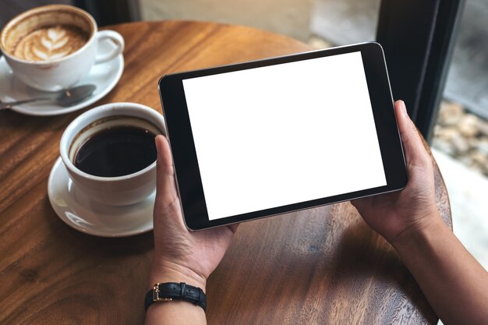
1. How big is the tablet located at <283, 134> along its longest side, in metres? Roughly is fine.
Around 0.20 m long.
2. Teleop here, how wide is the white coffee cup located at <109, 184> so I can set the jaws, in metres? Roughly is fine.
0.10 m, roughly.
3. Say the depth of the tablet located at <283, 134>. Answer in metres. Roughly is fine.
About 0.74 m from the camera.
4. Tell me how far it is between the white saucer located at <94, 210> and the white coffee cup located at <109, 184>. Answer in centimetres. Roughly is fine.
My estimate is 6 cm.
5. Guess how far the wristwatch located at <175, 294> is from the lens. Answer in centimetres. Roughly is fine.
Depth: 72 cm.
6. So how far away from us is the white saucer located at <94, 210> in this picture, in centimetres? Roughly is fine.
Roughly 81 cm from the viewpoint.
